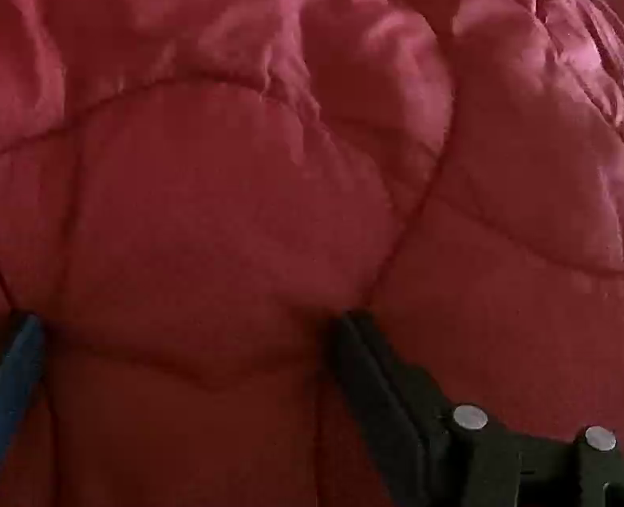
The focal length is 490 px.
How far is the spot at pixel [108, 412] from me, looking through this camera? Measure in metres. Digits only.
0.098
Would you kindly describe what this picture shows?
The picture shows a close-up of shiny, quilted red fabric with curved stitching, with a black gripper finger at the lower right and a blue-tinted tip at the left edge.
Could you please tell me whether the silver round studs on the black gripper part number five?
No, only two are visible.
How far would I have to move to get from the spot at pixel [2, 178] to the padded red garment at [231, 163] in a straight line? Measure in metres. Digits only.
0.057
